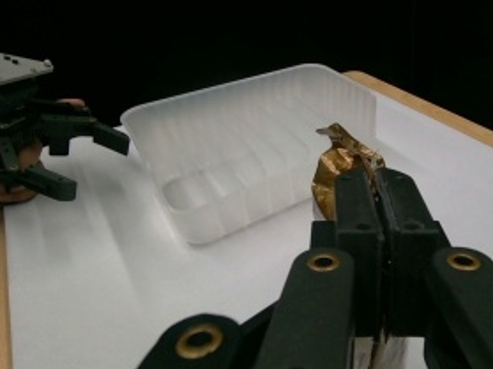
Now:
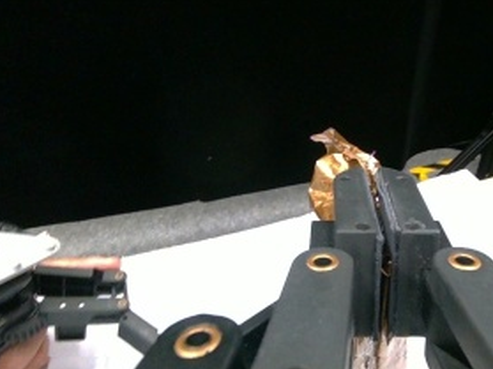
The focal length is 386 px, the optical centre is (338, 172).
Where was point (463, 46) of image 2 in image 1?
[335, 8]
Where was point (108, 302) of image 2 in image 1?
[83, 117]
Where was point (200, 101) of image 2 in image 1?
[105, 78]
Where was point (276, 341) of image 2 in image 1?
on the gripper
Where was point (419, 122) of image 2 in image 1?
hidden
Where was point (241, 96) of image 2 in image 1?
[144, 70]
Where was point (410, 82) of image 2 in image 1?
[296, 43]
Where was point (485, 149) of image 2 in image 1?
hidden
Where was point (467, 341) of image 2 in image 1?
on the gripper
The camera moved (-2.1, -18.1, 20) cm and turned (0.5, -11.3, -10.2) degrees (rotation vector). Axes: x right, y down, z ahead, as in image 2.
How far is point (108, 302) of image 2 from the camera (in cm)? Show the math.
In image 1: (83, 117)
Lens distortion: small
Corrected for the turn = (83, 117) rotated by (-0.5, 11.3, 10.2) degrees = (192, 92)
Shift in y = 92 - 302 = -210 px
Pixels from centre = 92 - 172 = -80 px
Depth = (focal length · move down - pixels from centre · move ahead) / shift = (386 · (-18.1) - (-80) · 20) / (-210) = (-6986.6 - (-1600)) / (-210) = -5386.6 / (-210) = 25.7 cm
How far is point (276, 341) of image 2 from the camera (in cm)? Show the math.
In image 1: it moves with the camera, so can't triangulate
Depth ≈ 5.1 cm
